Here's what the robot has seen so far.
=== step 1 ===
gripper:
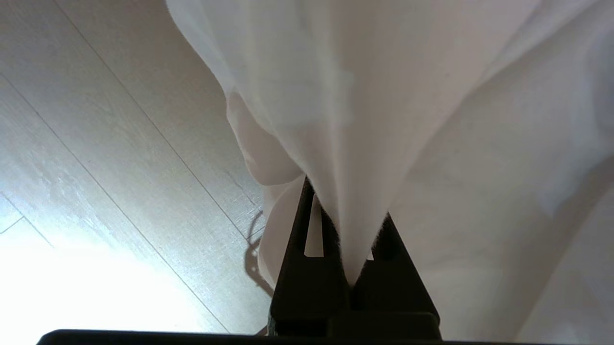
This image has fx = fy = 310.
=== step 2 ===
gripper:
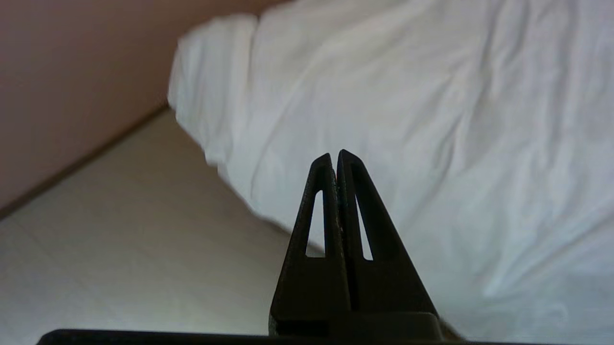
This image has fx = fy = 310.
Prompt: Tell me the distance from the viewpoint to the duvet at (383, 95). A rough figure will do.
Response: Approx. 0.62 m

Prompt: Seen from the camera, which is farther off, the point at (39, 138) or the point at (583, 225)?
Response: The point at (39, 138)

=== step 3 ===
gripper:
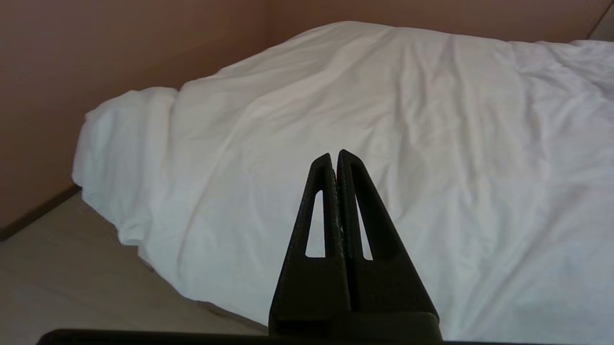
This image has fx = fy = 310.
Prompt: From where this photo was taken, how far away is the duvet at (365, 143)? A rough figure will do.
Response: Approx. 0.66 m

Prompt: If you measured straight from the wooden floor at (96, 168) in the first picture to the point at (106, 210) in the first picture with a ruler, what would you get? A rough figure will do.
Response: Approx. 0.11 m

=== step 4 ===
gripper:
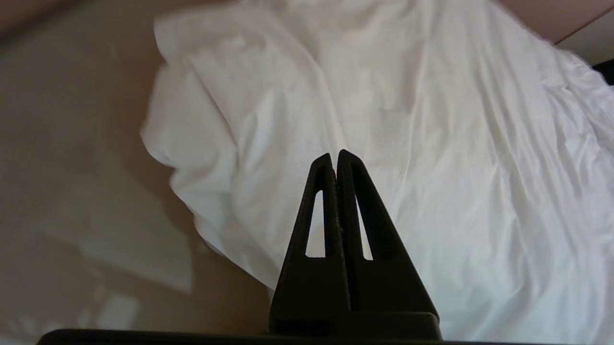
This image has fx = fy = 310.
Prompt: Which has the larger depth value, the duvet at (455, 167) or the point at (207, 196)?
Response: The duvet at (455, 167)

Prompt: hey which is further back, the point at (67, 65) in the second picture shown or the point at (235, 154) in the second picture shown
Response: The point at (67, 65) in the second picture shown

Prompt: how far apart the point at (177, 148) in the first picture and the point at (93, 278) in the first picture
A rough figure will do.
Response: Approx. 0.44 m

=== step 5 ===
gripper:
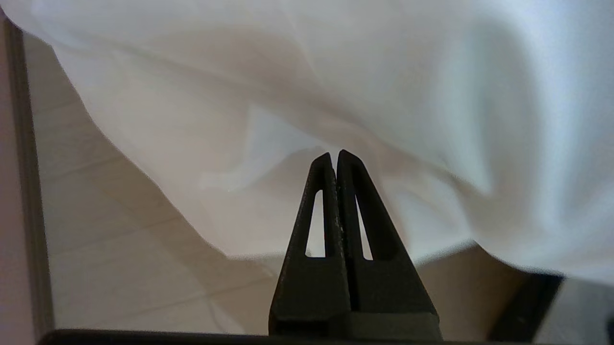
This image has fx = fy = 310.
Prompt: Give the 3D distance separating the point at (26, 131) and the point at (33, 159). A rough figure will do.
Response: Approx. 0.08 m

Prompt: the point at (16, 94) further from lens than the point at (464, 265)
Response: Yes

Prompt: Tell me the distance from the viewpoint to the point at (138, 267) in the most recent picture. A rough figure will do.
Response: Approx. 0.73 m

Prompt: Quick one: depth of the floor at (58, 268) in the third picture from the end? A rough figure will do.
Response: Approx. 1.10 m

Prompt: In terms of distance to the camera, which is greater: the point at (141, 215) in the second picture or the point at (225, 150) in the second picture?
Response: The point at (141, 215) in the second picture

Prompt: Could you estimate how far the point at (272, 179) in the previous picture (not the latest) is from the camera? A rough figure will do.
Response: Approx. 0.41 m

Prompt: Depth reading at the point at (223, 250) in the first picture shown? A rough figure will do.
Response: Approx. 0.81 m

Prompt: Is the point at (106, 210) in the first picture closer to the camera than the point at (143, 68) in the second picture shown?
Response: Yes

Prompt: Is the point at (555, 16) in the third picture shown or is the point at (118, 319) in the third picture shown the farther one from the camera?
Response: The point at (555, 16) in the third picture shown

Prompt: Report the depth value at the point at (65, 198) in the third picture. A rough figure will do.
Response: Approx. 1.37 m

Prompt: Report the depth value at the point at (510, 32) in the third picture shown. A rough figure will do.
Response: Approx. 2.14 m

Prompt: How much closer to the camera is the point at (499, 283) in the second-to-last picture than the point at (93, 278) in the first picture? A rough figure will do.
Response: 0.27 m

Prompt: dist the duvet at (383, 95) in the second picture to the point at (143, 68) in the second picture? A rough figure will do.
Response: Approx. 1.24 m

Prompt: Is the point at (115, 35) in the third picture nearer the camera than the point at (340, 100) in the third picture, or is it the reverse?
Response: The point at (340, 100) in the third picture

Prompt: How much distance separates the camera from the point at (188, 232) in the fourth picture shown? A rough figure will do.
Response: Approx. 0.93 m

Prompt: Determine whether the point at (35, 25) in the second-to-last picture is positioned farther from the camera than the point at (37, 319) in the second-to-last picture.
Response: Yes

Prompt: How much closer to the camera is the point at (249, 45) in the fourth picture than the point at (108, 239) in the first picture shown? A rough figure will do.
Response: 0.36 m

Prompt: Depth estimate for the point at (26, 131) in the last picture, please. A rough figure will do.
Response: Approx. 0.80 m

